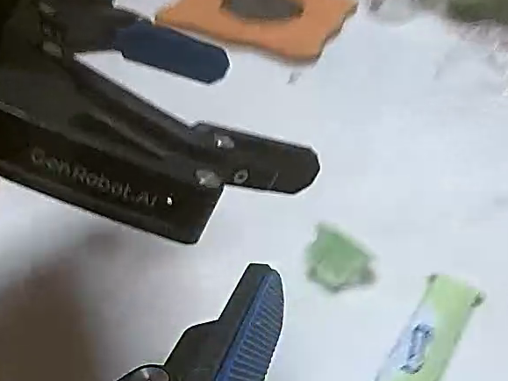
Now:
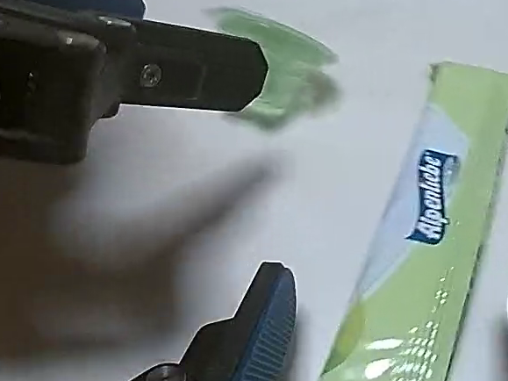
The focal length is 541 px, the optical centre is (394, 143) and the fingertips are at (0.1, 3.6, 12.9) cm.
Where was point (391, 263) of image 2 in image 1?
[389, 379]
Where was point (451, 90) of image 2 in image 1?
[439, 291]
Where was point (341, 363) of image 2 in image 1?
out of view
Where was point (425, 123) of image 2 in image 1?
[420, 309]
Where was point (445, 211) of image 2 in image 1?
[423, 358]
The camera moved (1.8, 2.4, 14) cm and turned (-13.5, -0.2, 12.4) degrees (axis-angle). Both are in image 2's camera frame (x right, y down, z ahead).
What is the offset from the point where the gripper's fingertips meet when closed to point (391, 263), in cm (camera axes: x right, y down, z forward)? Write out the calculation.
Match in image 1: (389, 379)
Lens distortion: too large to triangulate
Depth ≈ 13.3 cm
Right of the camera = (x − centre x) × depth ÷ focal length = (391 − 394) × 13.3 ÷ 541 = -0.1 cm
Down from the camera = (y − centre y) × depth ÷ focal length = (263 − 143) × 13.3 ÷ 541 = 3.0 cm
Offset = (right, down, depth) − fingertips = (-0.1, 3.0, 13.3) − (0.1, 3.6, 12.9) = (-0.2, -0.6, 0.4) cm
Between the fingers? maybe
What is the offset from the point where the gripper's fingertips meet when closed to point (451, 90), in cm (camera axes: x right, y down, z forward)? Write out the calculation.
Match in image 1: (439, 291)
Lens distortion: too large to triangulate
Depth ≈ 17.5 cm
Right of the camera = (x − centre x) × depth ÷ focal length = (451 − 394) × 17.5 ÷ 541 = 1.8 cm
Down from the camera = (y − centre y) × depth ÷ focal length = (90 − 143) × 17.5 ÷ 541 = -1.7 cm
Offset = (right, down, depth) − fingertips = (1.8, -1.7, 17.5) − (0.1, 3.6, 12.9) = (1.7, -5.3, 4.6) cm
Between the fingers? no
